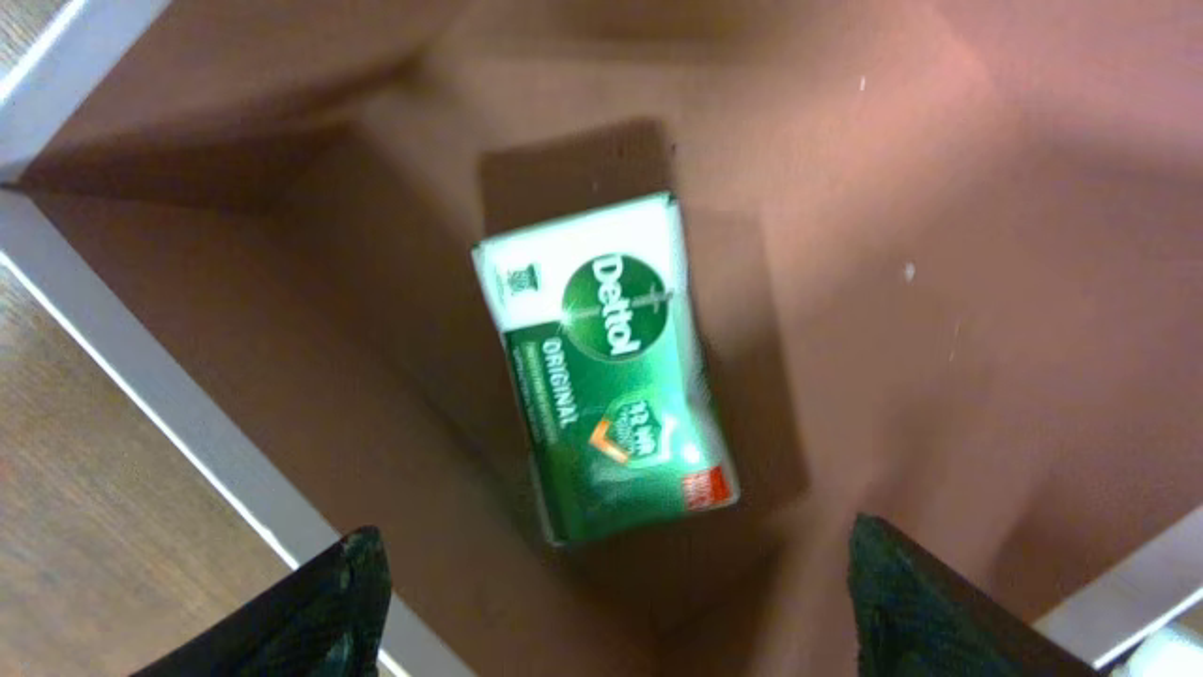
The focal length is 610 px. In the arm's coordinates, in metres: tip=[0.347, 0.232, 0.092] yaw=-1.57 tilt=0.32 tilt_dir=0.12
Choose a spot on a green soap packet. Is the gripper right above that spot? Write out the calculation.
Green soap packet: at (602, 367)
Spot straight below the gripper: (606, 438)
Offset right in the image ≈ -0.002 m
Offset up in the image ≈ 0.019 m
Image right, in the arm's axes = (cos(yaw), sin(yaw)) = (cos(-1.57), sin(-1.57)) = (0.001, -1.000)
Image up, in the arm's axes = (-sin(yaw), cos(yaw)) = (1.000, 0.001)
Move = offset right × image right + offset up × image up = -0.002 × (0.001, -1.000) + 0.019 × (1.000, 0.001) = (0.019, 0.002) m
Target = tip + move = (0.347, 0.232) + (0.019, 0.002) = (0.366, 0.234) m
Length of the move = √(0.019² + 0.002²) = 0.019 m
Lined up (within 0.02 m)? 0.019 < 0.02, so yes
